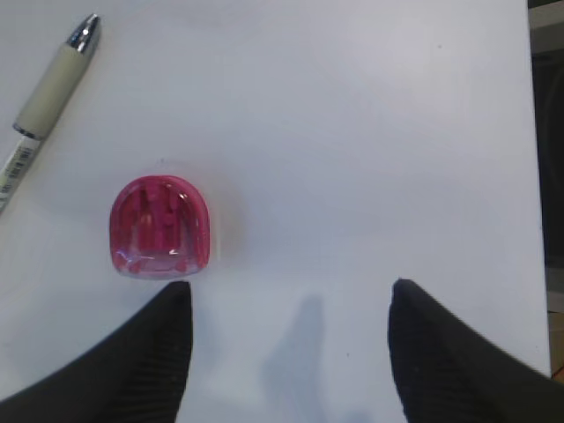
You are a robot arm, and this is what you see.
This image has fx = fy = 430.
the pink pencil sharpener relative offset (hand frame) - 51mm to the left, 3mm up, 54mm forward
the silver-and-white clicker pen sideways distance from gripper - 99mm to the left
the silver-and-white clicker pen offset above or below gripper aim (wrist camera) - 42mm up
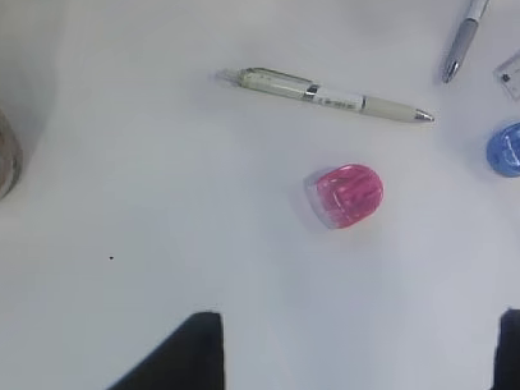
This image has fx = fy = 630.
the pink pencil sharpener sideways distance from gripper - 6mm to the left
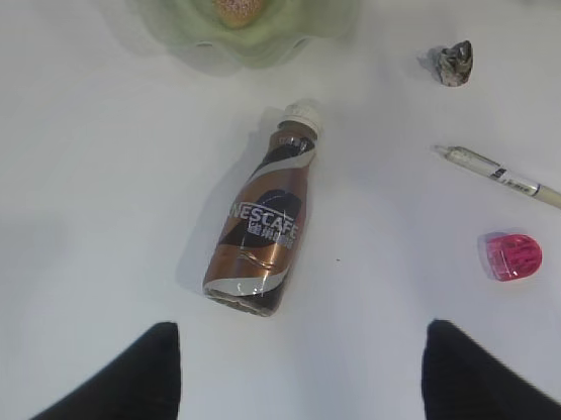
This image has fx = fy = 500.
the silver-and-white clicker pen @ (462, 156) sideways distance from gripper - 143mm to the right
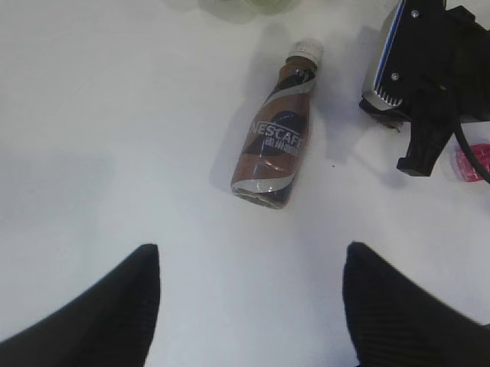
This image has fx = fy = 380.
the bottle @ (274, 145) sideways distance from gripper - 22mm to the right
